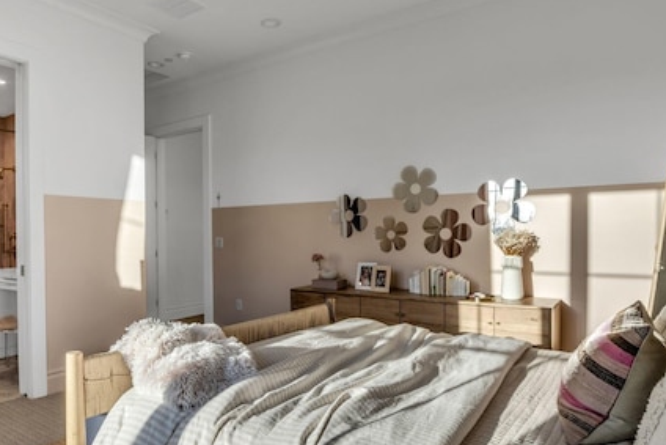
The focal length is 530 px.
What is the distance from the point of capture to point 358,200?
464cm

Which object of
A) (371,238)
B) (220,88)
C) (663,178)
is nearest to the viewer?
(663,178)

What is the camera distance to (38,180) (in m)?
3.48

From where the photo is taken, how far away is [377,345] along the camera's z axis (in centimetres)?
240

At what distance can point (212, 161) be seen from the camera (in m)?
5.57

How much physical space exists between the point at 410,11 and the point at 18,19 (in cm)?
286

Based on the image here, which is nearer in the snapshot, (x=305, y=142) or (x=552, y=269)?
(x=552, y=269)

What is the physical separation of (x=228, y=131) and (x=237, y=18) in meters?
1.45

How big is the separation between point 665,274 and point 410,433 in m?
2.47

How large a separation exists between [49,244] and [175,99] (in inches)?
111

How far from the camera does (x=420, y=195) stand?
4344 mm

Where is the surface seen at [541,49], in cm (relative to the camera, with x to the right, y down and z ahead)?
(141, -118, 389)

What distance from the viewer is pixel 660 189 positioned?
3.50m

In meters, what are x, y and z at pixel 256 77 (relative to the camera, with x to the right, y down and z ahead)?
(-0.77, -1.43, 5.27)

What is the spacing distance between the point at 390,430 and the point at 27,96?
3.31 m

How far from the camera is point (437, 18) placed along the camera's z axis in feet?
14.1

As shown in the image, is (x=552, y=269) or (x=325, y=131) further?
(x=325, y=131)

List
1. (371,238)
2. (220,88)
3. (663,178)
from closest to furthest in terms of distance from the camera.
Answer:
(663,178), (371,238), (220,88)

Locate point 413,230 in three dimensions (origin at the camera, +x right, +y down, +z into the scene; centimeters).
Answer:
(64, 7, 438)

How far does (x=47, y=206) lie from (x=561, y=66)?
12.0 ft

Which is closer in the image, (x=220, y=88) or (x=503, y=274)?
(x=503, y=274)

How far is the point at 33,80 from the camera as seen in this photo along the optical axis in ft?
11.4

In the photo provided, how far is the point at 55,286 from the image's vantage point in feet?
11.7
